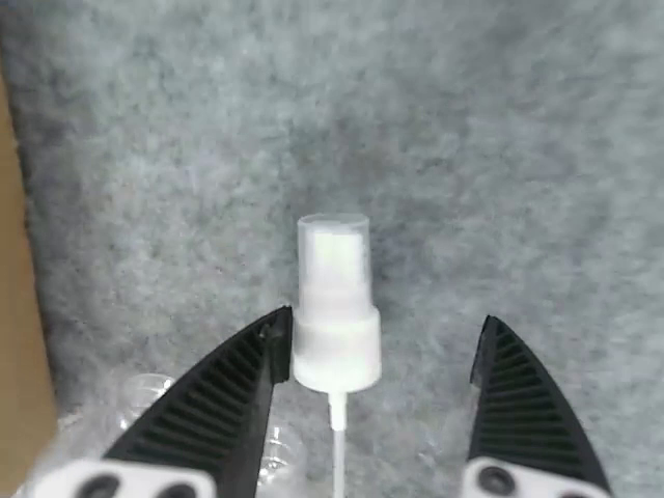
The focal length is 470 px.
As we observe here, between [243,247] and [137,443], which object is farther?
[243,247]

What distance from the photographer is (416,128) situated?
0.440ft

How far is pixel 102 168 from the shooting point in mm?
142

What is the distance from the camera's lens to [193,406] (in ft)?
0.311

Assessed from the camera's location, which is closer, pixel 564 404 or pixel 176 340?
pixel 564 404

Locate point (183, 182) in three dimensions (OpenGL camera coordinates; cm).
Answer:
(-4.8, 2.1, -14.2)

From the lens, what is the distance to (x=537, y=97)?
0.428 ft

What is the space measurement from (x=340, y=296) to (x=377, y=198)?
0.035 meters

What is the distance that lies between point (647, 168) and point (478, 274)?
0.180ft

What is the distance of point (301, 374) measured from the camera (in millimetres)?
122

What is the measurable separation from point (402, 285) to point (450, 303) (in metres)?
0.016

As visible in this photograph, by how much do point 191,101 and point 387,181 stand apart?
0.202 feet

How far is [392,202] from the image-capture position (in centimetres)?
14.0

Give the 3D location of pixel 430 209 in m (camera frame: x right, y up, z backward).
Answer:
(0.027, 0.012, -0.139)

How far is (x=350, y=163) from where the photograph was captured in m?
0.138

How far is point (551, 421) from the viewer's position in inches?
3.55

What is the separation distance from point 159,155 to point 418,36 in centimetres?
8.2

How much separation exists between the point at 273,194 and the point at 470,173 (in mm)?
59

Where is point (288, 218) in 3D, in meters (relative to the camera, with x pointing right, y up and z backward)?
(-0.016, 0.010, -0.143)

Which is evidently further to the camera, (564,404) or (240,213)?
(240,213)

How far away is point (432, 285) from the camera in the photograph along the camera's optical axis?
145 millimetres
